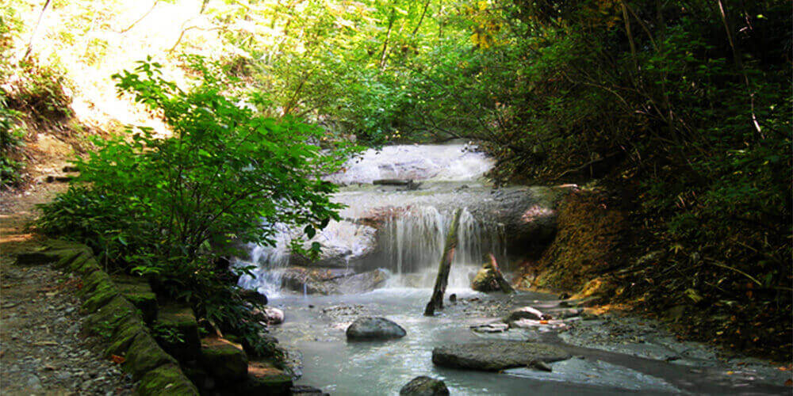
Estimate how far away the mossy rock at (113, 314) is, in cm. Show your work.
Edge pixels: (89, 329), (135, 306)
True size ≈ 34.5 cm
Apparent size = √((135 - 89)² + (329 - 306)²) = 51 px
Focal length ≈ 500 px
Depth = focal length · true size / apparent size = 500 · 34.5 / 51 = 338.2 cm
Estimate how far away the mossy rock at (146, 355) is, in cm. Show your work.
Edge pixels: (141, 331), (171, 363)
True size ≈ 25.0 cm
Apparent size = √((171 - 141)² + (363 - 331)²) = 44 px
Depth = focal length · true size / apparent size = 500 · 25.0 / 44 = 284.1 cm
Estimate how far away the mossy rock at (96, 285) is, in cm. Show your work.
Edge pixels: (82, 285), (113, 285)
True size ≈ 24.2 cm
Apparent size = 113 - 82 = 31 px
Depth = focal length · true size / apparent size = 500 · 24.2 / 31 = 390.3 cm
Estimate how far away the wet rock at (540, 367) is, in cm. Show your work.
Edge pixels: (527, 364), (552, 370)
True size ≈ 27.9 cm
Apparent size = √((552 - 527)² + (370 - 364)²) = 26 px
Depth = focal length · true size / apparent size = 500 · 27.9 / 26 = 536.5 cm
